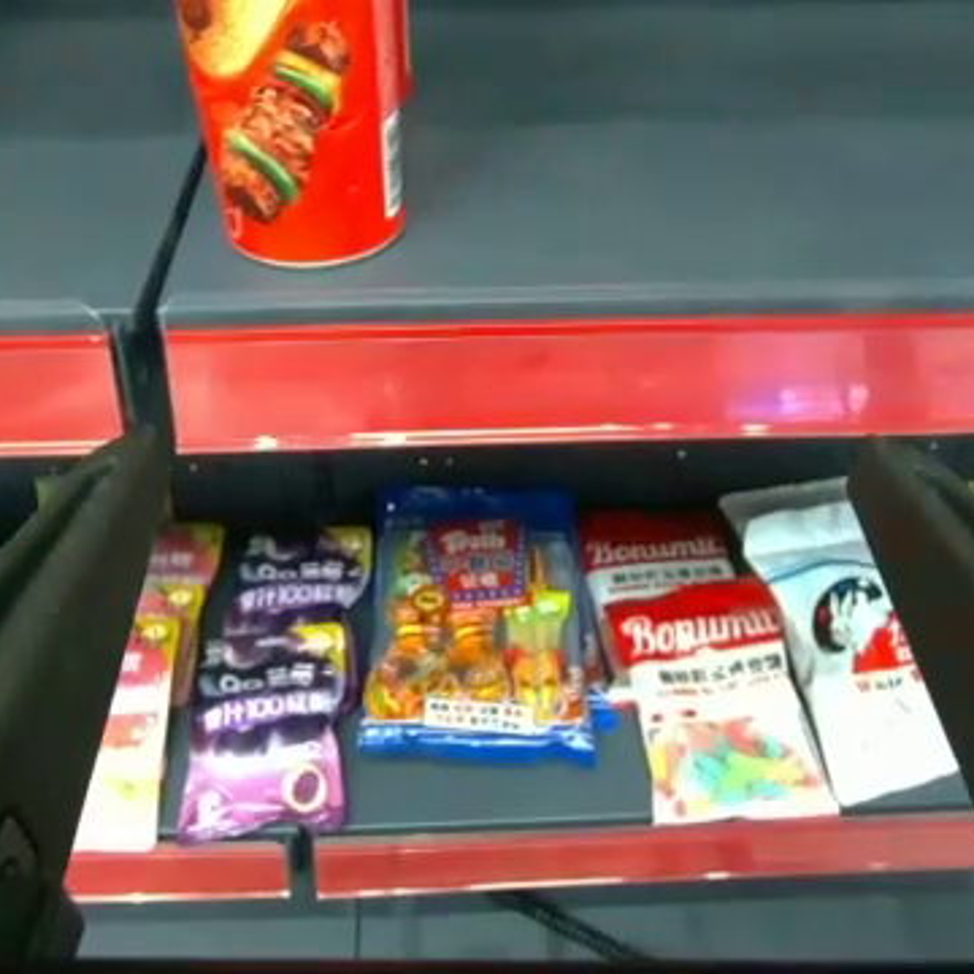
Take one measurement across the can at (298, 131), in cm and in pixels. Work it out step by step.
Actual span ≈ 6.2 cm
Opposite edges: (203, 135), (398, 128)
Span in pixels = sqrt((398 - 203)^2 + (135 - 128)^2) = 195 px
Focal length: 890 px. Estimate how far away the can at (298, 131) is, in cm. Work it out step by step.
Depth = focal length * actual span / span in pixels = 890 * 6.2 / 195 = 28.3 cm
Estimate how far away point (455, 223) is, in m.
0.322
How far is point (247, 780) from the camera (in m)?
0.589
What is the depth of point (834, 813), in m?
0.595
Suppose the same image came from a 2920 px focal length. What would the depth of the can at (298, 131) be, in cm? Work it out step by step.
Depth = focal length * actual span / span in pixels = 2920 * 6.2 / 195 = 92.8 cm
